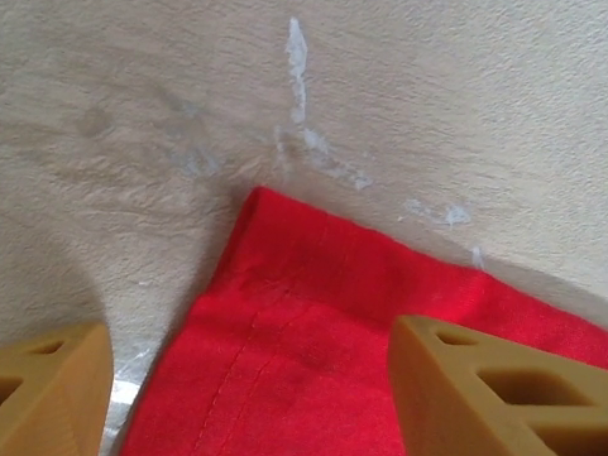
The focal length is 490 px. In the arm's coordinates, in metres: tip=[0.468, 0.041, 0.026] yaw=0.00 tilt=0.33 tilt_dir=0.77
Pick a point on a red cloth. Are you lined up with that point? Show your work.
Red cloth: at (269, 378)
Spot straight below the gripper: (241, 329)
Offset right in the image ≈ 0.006 m
Offset up in the image ≈ -0.013 m
Image right, in the arm's axes = (cos(yaw), sin(yaw)) = (cos(0.00), sin(0.00)) = (1.000, 0.000)
Image up, in the arm's axes = (-sin(yaw), cos(yaw)) = (0.000, 1.000)
Move = offset right * image right + offset up * image up = 0.006 * (1.000, 0.000) + (-0.013) * (0.000, 1.000) = (0.006, -0.013) m
Target = tip + move = (0.468, 0.041) + (0.006, -0.013) = (0.474, 0.028) m
Distance to move = sqrt(0.006^2 + (-0.013)^2) = 0.014 m
Lined up (within 0.02 m)? 0.014 < 0.02, so yes
